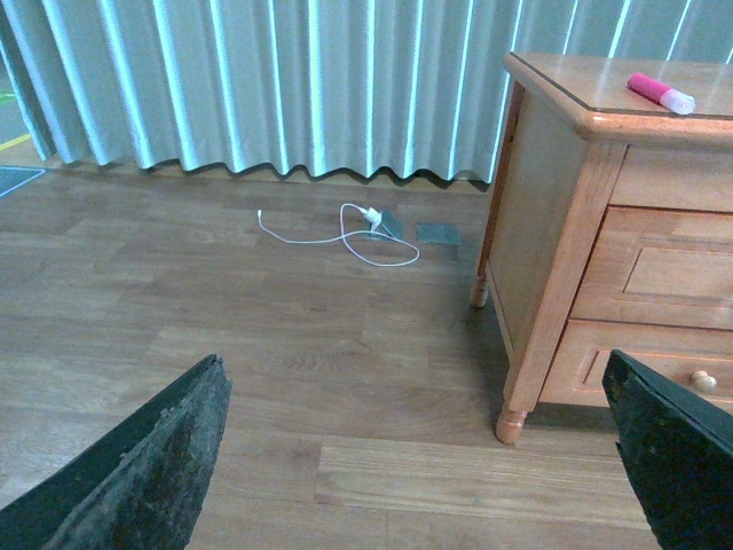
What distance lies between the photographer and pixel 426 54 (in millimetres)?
1368

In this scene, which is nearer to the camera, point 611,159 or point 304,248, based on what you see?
point 611,159

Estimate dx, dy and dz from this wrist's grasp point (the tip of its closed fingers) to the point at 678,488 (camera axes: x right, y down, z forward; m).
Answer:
(0.043, 0.017, -0.024)

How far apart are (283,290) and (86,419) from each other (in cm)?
45.8

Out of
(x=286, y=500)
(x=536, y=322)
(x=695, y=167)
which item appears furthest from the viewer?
(x=286, y=500)

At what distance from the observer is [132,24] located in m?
1.318

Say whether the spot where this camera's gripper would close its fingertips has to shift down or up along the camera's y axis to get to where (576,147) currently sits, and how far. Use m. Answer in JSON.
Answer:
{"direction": "up", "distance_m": 0.155}

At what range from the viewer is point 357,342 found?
91.7 centimetres

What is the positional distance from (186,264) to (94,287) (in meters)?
0.206

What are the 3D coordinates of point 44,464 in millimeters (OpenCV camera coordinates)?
(-479, 273, 672)

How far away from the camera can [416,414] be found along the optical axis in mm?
768

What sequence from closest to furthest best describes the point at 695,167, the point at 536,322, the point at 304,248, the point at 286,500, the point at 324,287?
the point at 695,167, the point at 536,322, the point at 286,500, the point at 324,287, the point at 304,248

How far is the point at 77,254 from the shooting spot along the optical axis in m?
1.142

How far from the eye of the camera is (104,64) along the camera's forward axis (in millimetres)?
1392

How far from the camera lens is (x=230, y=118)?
1457 millimetres

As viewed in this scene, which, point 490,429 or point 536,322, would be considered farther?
point 490,429

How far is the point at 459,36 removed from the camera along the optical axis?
4.348 ft

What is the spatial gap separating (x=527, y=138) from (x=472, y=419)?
45.6 centimetres

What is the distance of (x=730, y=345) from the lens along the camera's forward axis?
0.558 metres

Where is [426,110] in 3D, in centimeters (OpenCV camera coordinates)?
(19.5, -54.9, 147.0)

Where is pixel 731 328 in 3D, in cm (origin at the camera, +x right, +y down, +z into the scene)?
(43.9, 5.7, 54.4)

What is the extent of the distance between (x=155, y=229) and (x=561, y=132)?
1.100 metres

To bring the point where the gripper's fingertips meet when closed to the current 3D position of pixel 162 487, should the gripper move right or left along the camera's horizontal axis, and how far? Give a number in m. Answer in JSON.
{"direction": "left", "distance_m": 0.043}

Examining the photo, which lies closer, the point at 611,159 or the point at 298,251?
the point at 611,159

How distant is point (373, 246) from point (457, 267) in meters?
0.228

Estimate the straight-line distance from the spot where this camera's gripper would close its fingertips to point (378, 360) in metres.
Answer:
0.785

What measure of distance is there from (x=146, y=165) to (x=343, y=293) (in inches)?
37.85
